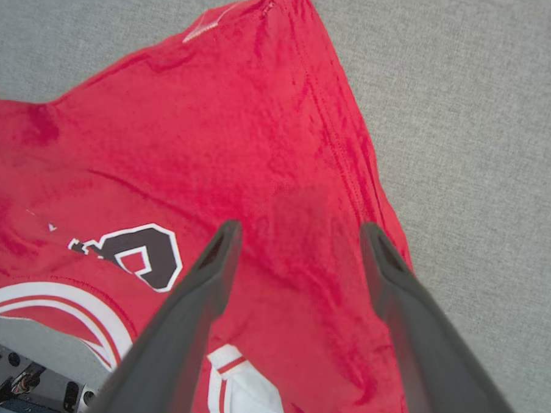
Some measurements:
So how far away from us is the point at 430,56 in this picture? approximately 7.5 inches
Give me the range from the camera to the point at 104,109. approximately 8.5 inches
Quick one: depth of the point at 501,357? approximately 7.7 inches
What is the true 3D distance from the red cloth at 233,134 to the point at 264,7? approximately 3.4 inches
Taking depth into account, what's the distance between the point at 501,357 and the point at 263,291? approximately 6.7 inches
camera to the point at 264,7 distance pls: approximately 7.6 inches
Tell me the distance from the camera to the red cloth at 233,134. approximately 8.1 inches
